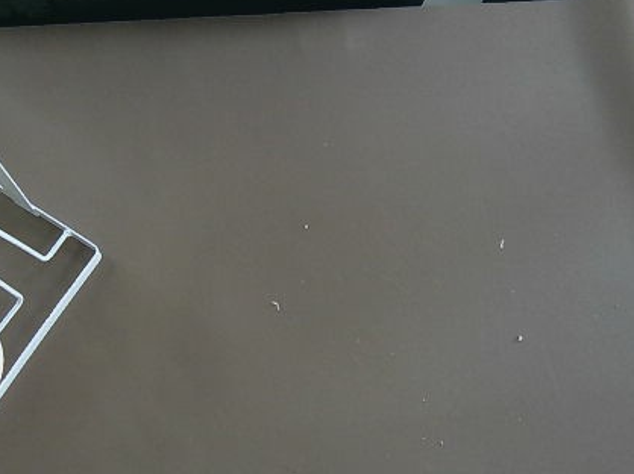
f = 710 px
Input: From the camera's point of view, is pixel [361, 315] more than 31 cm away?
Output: yes
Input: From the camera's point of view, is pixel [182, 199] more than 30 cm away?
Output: yes
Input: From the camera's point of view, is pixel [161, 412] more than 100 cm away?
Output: no
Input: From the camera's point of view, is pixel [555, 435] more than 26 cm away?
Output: yes
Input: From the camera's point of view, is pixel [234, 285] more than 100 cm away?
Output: no
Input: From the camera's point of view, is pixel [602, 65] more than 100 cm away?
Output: no
